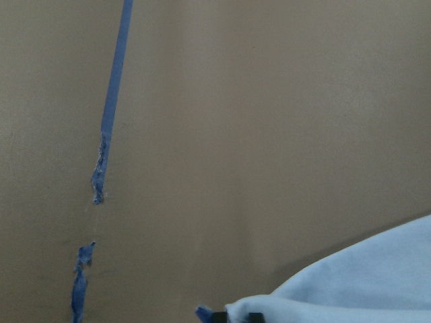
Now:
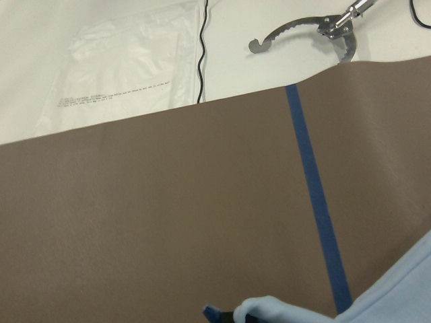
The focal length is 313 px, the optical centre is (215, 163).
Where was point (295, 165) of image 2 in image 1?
[114, 27]
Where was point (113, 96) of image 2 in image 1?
out of view
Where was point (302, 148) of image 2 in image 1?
[124, 15]
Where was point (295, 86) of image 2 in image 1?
out of view
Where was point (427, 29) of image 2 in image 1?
out of view
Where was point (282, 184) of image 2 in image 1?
[99, 39]
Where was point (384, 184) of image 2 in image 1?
[170, 45]
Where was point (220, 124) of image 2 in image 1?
out of view
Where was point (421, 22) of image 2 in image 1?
out of view
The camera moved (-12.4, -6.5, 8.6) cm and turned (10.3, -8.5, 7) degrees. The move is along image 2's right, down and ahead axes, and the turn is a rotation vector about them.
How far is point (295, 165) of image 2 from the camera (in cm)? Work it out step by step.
In image 1: (114, 27)
Lens distortion: small
Corrected for the turn = (114, 27) rotated by (-10.3, 8.5, -7) degrees = (156, 102)
Parallax in x = 156 − 295 = -139 px
Pixels from centre = 156 − 215 = -59 px
Depth = (focal length × move right − pixels from centre × move ahead) / parallax = (313 × (-12.4) − (-59) × 8.6) / (-139) = (-3881.2 − (-507.4)) / (-139) = -3373.8 / (-139) = 24.3 cm
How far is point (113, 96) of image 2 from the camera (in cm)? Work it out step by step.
In image 1: out of view, so can't triangulate
Depth by eye ≈ 51.8 cm
